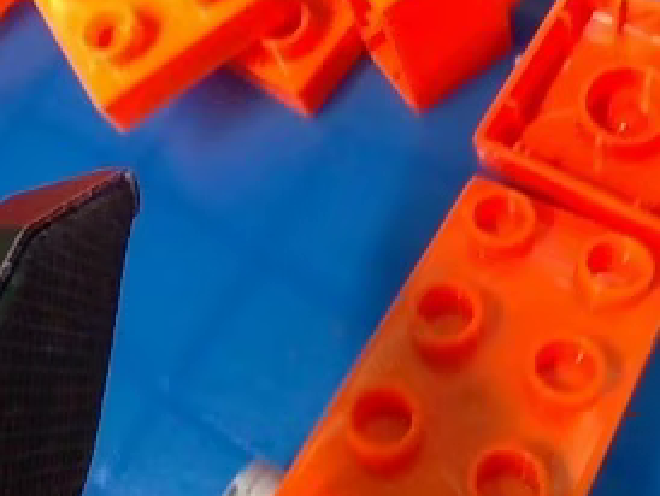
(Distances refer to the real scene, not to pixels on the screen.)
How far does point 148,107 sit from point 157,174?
1.5cm

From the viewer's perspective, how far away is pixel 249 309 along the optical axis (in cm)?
14.6

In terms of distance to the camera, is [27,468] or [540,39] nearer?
[27,468]

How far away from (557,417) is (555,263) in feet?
0.068

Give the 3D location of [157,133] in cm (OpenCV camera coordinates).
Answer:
(-2.9, -1.9, 15.9)

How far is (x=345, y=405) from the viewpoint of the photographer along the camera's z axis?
0.394 ft

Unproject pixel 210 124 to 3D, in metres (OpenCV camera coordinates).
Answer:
(-0.020, -0.021, 0.158)

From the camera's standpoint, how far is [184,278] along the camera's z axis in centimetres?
15.0

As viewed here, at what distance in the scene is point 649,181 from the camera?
0.422 feet

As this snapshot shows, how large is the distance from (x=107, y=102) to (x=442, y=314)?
0.058 m

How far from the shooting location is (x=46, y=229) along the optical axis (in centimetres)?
7.9

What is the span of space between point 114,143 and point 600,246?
82mm

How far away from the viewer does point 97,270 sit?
9.1 cm

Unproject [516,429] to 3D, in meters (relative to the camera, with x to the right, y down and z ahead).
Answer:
(0.022, 0.021, 0.116)

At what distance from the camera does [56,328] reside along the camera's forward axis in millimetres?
80

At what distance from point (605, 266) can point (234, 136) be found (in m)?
0.064

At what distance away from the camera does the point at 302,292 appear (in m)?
0.145

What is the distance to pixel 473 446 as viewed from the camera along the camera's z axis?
11.6 cm

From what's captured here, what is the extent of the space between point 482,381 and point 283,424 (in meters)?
0.033
